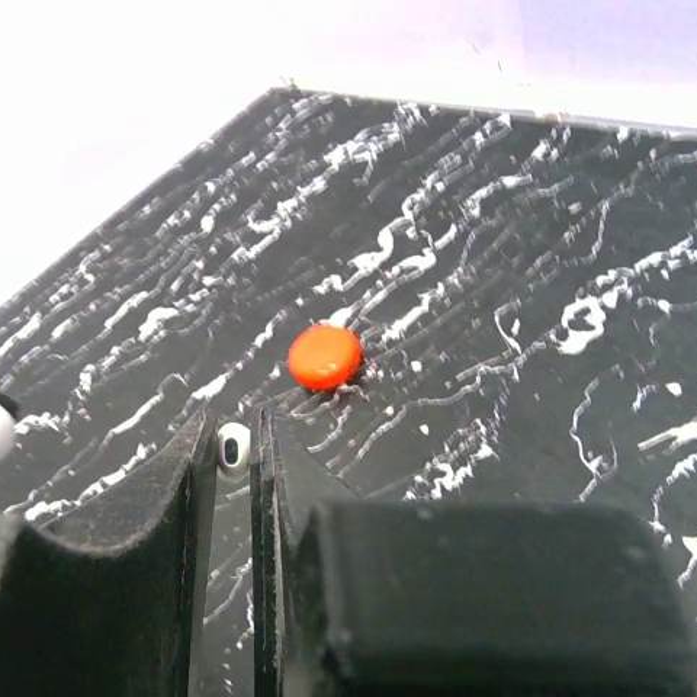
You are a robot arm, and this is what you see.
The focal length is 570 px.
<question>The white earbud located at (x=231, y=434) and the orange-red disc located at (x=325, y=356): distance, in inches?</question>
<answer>Best guess: 9.3 in.</answer>
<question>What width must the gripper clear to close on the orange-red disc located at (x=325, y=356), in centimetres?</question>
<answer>4.9 cm, roughly.</answer>
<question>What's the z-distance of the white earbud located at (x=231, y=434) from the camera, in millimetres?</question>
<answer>Depth: 145 mm.</answer>
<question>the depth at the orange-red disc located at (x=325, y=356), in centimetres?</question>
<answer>It's 37.6 cm away.</answer>
